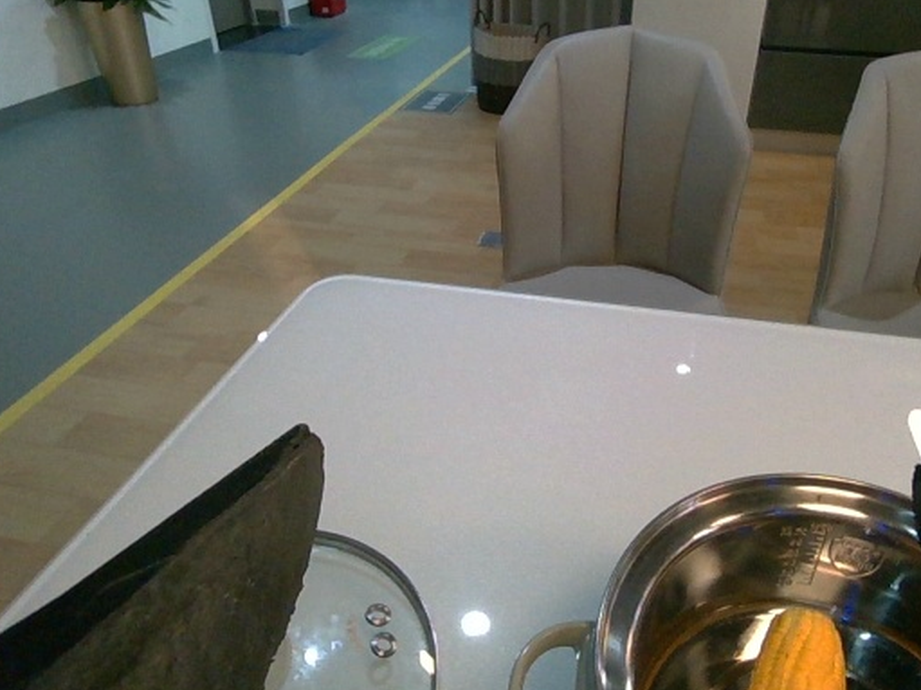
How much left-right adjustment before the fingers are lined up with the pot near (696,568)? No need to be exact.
0.07 meters to the right

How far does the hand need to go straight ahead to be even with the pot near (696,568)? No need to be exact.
0.18 meters

